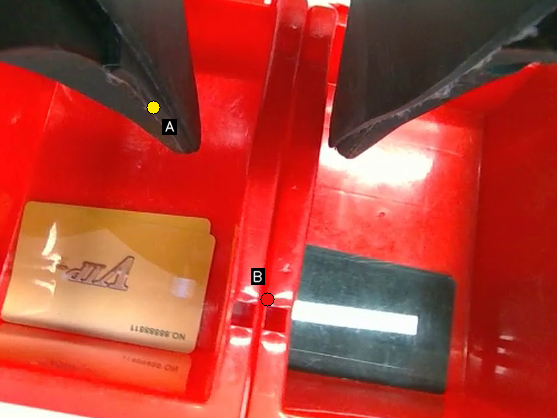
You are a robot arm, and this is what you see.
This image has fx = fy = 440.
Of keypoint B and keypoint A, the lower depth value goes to keypoint A.
